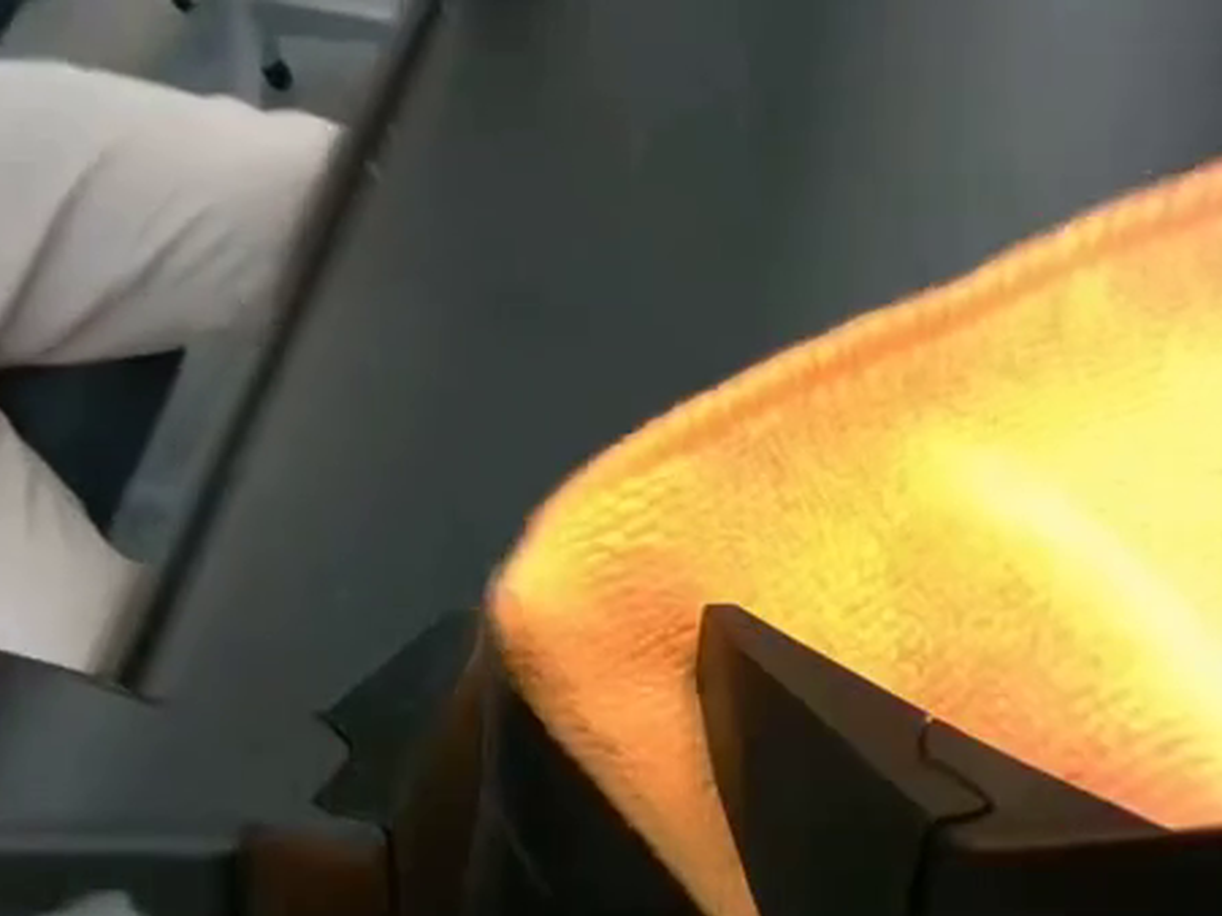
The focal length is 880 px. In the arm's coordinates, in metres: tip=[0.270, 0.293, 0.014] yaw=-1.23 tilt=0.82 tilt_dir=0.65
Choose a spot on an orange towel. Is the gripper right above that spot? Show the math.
Orange towel: pixel (1022, 491)
Spot straight below the gripper: (593, 640)
Gap right in the image: about 0.053 m
Gap up in the image: about 0.017 m
Image right, in the arm's axes = (cos(yaw), sin(yaw)) = (cos(-1.23), sin(-1.23)) = (0.334, -0.942)
Image up, in the arm's axes = (-sin(yaw), cos(yaw)) = (0.942, 0.334)
Move = gap right * image right + gap up * image up = 0.053 * (0.334, -0.942) + 0.017 * (0.942, 0.334) = (0.034, -0.044) m
New position = tip + move = (0.270, 0.293) + (0.034, -0.044) = (0.304, 0.249) m
Length of the move = sqrt(0.034^2 + (-0.044)^2) = 0.056 m
Lined up (within 0.02 m)? 0.056 >= 0.02, so no
